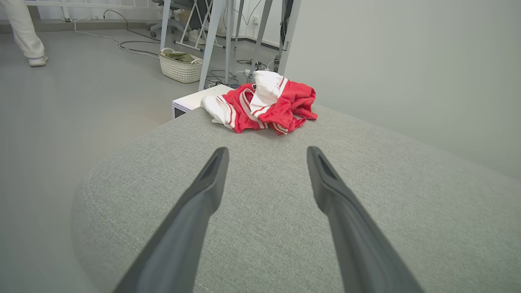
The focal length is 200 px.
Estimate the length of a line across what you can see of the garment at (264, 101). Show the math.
Real size ≈ 23.4 cm
Opposite edges: (201, 100), (311, 103)
Size in the image = √((311 - 201)² + (103 - 100)²) = 110 px
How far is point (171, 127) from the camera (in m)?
0.36
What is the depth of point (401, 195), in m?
0.28
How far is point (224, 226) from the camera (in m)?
0.22
